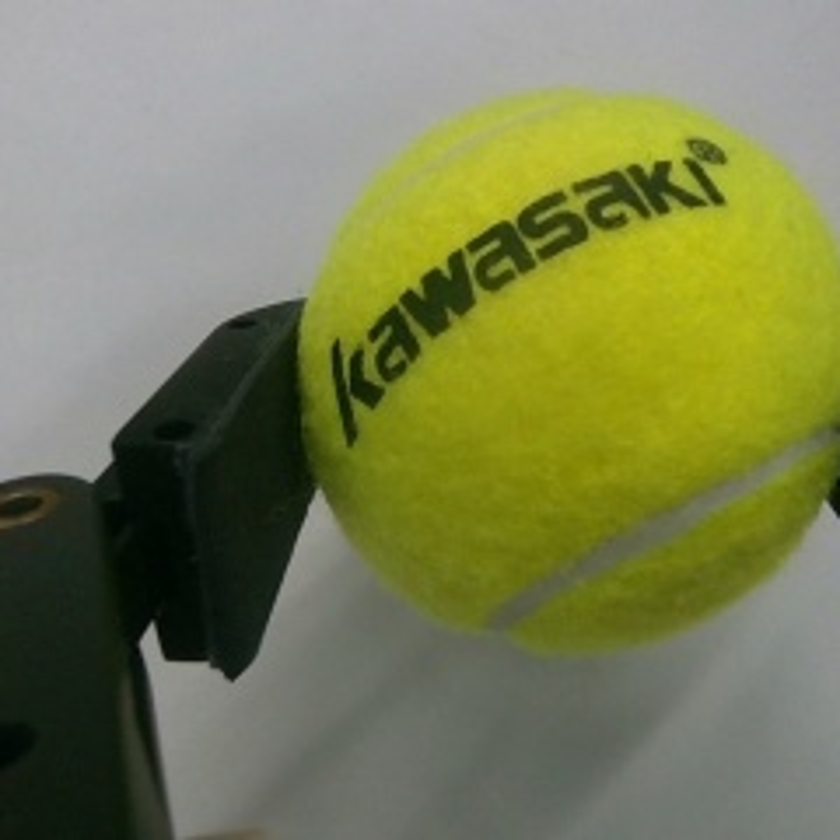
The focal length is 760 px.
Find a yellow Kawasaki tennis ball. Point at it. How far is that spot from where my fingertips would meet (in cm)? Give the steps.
Where the fingertips would meet: pixel (551, 387), depth ≈ 10.8 cm
Yellow Kawasaki tennis ball: pixel (582, 330), depth ≈ 5.9 cm
Forward = object depth - fingertip depth = 5.9 - 10.8 = -4.9 cm
Right of the fingertips ≈ 0.0 cm
Down from the fingertips ≈ -0.2 cm
Total distance = √(forward² + right² + down²) = √((-4.9)² + 0.0² + (-0.2)²) = 4.9 cm
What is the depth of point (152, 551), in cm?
7.5
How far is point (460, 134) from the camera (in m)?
0.073
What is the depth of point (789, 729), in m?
0.139
